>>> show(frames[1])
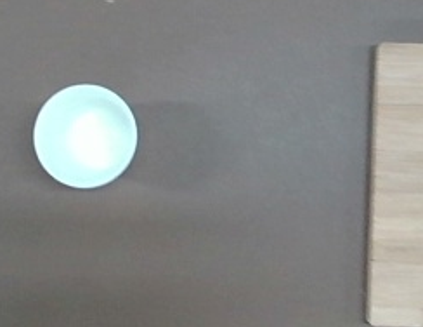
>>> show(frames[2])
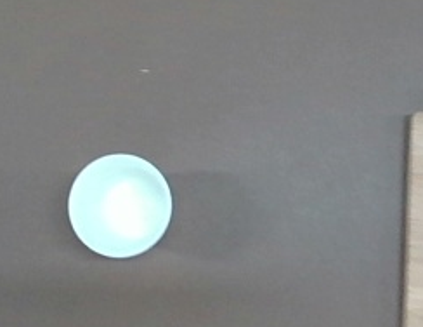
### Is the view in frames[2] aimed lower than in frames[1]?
no

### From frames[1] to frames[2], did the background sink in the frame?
yes

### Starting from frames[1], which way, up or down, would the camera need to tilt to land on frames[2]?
up

